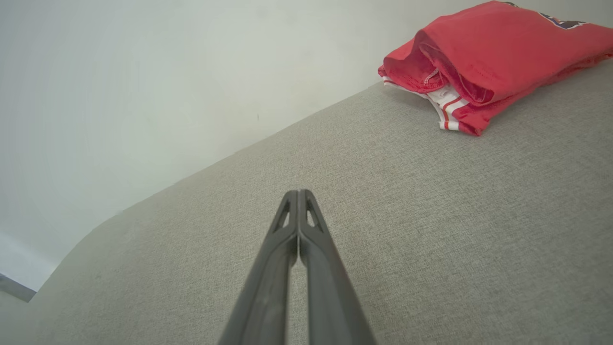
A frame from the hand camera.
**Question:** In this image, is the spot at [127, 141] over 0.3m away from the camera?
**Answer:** yes

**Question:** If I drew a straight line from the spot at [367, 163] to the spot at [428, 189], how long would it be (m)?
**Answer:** The actual distance between the spot at [367, 163] and the spot at [428, 189] is close to 0.073m.

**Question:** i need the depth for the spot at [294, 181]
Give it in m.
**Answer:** In this image, the depth of the spot at [294, 181] is roughly 0.291m.

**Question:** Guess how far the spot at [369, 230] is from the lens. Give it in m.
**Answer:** The range from the camera to the spot at [369, 230] is 0.199m.

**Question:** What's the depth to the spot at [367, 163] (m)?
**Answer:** From the viewpoint of this photo, the spot at [367, 163] is 0.256m away.

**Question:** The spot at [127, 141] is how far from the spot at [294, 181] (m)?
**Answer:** The spot at [127, 141] lies at a distance from the spot at [294, 181] of about 0.636m.

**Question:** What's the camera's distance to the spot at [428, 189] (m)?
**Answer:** The spot at [428, 189] has a depth from the camera of 0.201m.

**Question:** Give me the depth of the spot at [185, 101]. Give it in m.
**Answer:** Looking through the camera, the spot at [185, 101] is about 0.610m away.

